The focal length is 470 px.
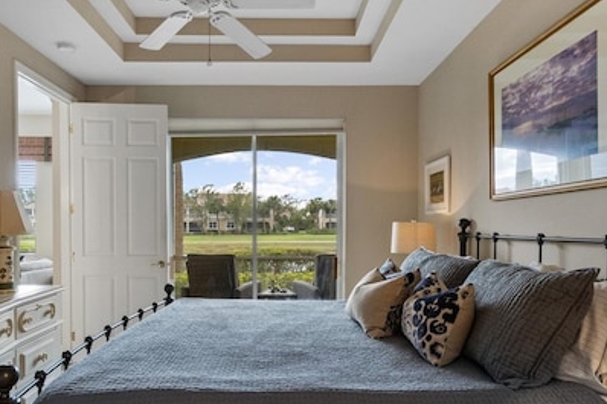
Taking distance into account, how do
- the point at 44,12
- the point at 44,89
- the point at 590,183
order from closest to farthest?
the point at 590,183 < the point at 44,12 < the point at 44,89

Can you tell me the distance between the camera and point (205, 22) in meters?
3.61

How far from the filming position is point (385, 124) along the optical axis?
452cm

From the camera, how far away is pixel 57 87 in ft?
12.3

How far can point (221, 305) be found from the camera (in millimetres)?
2700

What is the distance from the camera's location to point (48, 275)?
4.28 metres

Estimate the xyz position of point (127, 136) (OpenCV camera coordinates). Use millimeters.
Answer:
(-1569, -577, 4103)

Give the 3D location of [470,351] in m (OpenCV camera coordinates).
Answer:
(0.58, 0.52, 1.63)

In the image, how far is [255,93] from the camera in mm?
4452

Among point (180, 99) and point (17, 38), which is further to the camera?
point (180, 99)

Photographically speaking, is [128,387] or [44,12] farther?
[44,12]

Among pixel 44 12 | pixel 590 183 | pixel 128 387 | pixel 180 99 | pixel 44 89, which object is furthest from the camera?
pixel 180 99

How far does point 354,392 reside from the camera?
1335 mm

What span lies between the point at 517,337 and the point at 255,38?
2.00 m

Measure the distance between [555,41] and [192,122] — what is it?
3.16 metres

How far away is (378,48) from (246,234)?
7.18 feet

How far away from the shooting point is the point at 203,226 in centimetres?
473

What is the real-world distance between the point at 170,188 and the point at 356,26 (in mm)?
2357

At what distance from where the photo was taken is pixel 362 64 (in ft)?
12.9

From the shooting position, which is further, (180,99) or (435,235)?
(180,99)

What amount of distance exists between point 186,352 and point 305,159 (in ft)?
10.5

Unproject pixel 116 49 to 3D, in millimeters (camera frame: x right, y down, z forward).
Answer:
(-1443, -1168, 3589)

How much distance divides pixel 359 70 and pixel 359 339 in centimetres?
271
